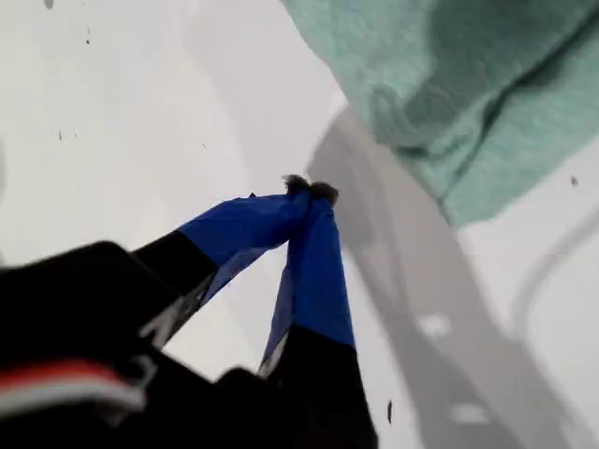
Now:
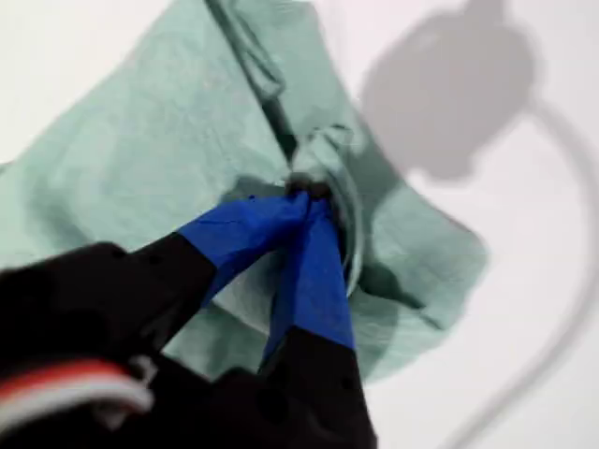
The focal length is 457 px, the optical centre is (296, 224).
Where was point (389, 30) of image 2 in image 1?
out of view
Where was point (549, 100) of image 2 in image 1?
out of view
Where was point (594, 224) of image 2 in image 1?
out of view
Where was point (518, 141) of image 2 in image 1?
out of view
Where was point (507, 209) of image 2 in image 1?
out of view
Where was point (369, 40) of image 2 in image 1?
out of view
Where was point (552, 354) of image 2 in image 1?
out of view
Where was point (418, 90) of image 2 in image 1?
out of view
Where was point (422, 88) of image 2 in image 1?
out of view
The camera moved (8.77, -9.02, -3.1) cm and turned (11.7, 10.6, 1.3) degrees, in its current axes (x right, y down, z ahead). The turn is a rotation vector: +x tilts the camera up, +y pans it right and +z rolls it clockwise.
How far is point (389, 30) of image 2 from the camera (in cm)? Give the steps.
Match in image 1: out of view, so can't triangulate
Depth by eye ≈ 19.0 cm
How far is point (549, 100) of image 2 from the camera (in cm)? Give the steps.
Match in image 1: out of view, so can't triangulate
Depth by eye ≈ 17.2 cm
